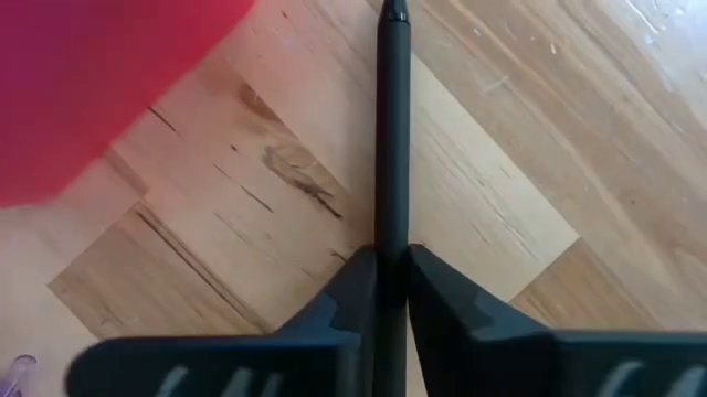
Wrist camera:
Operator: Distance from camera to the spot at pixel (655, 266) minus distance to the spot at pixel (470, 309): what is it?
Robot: ~3.7cm
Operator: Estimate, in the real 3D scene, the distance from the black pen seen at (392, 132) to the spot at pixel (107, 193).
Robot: ~8.0cm
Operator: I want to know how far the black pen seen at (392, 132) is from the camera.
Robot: ~9.6cm
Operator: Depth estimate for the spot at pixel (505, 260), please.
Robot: ~10.2cm
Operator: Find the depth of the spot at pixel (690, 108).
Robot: ~10.3cm
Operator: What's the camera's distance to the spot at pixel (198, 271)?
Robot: ~9.9cm
